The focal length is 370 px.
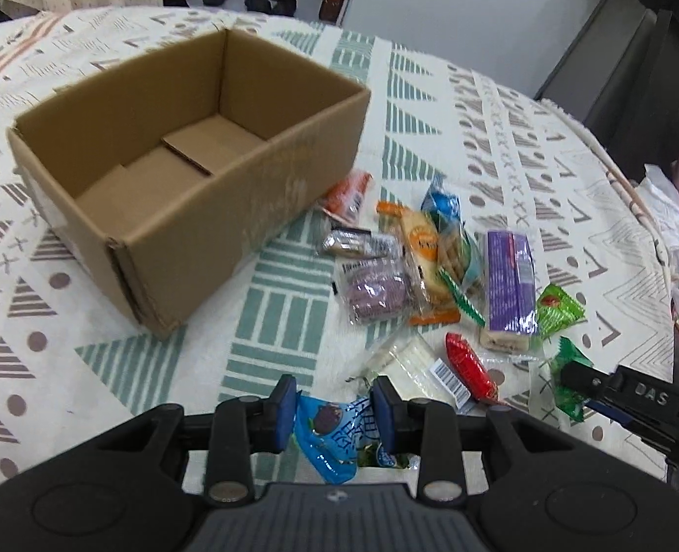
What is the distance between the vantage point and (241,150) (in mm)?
294

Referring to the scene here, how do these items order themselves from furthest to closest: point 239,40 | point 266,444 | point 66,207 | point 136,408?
point 239,40, point 136,408, point 66,207, point 266,444

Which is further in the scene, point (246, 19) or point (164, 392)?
point (246, 19)

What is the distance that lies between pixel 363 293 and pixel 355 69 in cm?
35.2

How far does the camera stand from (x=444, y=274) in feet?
0.793

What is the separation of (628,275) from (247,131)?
455 mm

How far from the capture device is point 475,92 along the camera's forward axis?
48.2 cm

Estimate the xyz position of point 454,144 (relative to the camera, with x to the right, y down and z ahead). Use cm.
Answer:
(13.1, -15.2, 38.7)

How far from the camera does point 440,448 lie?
0.240 feet

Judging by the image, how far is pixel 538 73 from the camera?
49.62 inches

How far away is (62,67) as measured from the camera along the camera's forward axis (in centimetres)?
32.8

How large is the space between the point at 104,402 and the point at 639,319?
50.5cm

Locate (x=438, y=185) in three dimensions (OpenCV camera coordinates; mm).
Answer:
(88, -81, 310)

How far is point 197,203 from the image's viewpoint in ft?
0.465

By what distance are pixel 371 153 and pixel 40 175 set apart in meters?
0.284

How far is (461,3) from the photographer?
1.082 metres

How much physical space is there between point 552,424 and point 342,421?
0.204 m

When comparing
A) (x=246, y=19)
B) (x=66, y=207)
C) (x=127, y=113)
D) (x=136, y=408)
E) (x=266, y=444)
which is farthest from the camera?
(x=246, y=19)

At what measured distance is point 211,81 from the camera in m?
0.279

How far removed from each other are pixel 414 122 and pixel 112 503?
1.411ft

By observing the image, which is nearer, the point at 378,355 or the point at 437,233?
the point at 378,355

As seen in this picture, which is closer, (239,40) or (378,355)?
(378,355)

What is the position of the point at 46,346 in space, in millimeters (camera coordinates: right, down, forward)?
(-188, 42, 175)
